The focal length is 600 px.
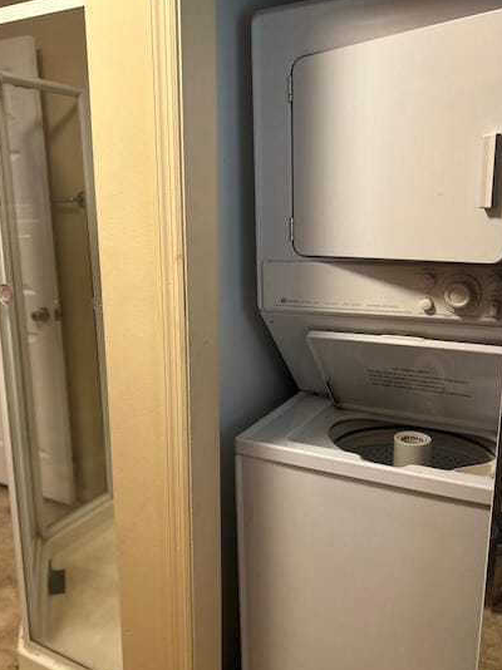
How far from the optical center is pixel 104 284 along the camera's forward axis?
4.13 ft

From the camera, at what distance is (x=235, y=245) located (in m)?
1.54

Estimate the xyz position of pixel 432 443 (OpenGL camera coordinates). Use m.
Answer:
(0.48, -0.29, -1.60)

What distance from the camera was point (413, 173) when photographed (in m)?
1.26

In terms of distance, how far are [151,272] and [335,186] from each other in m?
0.47

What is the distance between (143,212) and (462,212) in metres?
0.63

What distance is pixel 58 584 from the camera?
6.85ft

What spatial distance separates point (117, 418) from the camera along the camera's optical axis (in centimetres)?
131

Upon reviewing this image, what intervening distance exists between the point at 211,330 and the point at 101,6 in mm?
648

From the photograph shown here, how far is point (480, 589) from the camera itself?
1239mm

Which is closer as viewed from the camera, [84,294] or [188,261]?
[188,261]

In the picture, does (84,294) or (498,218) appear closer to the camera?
(498,218)

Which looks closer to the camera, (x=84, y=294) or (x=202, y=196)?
(x=202, y=196)

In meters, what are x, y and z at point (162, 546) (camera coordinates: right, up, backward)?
(-0.20, -0.47, -1.32)

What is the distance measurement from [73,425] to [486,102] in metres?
2.00

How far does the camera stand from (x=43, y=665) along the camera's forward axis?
5.86ft

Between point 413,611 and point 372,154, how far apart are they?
3.28 feet

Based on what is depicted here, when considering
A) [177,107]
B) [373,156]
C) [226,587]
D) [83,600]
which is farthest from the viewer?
[83,600]

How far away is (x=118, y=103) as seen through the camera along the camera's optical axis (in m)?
1.14

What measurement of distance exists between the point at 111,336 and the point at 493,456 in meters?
0.98

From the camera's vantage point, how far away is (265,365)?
173cm

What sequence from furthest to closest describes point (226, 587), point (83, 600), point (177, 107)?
point (83, 600) → point (226, 587) → point (177, 107)

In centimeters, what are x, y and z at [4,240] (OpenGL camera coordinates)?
(-70, 27, -169)
